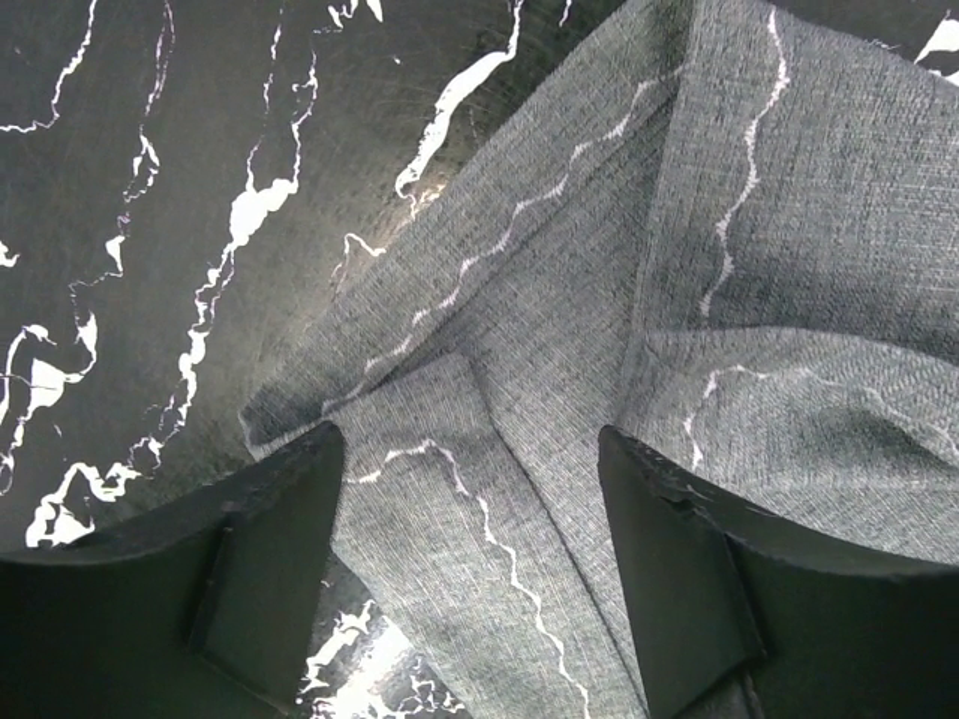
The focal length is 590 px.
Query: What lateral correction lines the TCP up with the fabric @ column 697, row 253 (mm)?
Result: 60 to the right
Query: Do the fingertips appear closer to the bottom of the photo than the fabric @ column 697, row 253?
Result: yes
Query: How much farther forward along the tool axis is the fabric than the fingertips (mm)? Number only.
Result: 44
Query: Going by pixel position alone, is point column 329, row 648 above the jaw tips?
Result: no
